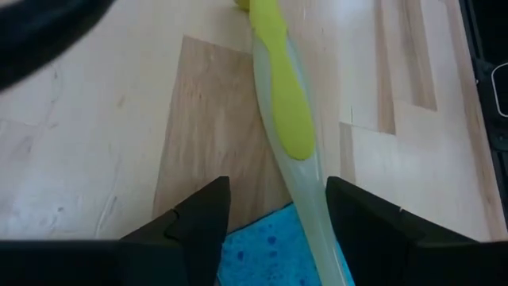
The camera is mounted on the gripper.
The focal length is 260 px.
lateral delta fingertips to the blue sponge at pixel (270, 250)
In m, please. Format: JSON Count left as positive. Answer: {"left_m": 0.004}
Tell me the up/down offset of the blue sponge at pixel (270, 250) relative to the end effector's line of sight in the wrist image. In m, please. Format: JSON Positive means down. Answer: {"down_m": 0.016}
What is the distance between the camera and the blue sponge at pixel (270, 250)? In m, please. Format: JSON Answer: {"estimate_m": 0.098}
